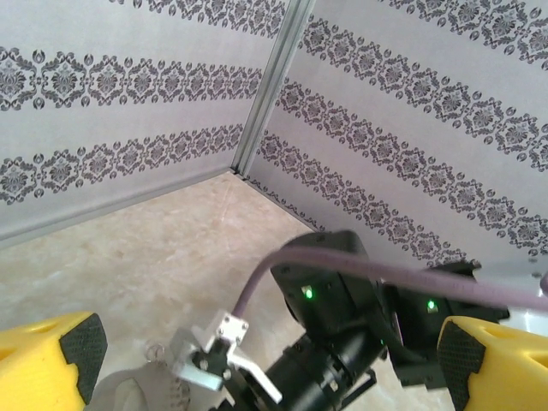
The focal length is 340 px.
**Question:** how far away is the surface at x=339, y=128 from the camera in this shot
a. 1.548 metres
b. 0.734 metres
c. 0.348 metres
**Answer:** b. 0.734 metres

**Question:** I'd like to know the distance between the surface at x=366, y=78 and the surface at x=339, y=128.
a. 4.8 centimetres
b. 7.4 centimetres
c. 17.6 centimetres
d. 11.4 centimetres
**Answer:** d. 11.4 centimetres

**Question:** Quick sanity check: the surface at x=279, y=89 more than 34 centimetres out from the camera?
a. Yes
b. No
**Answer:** a. Yes

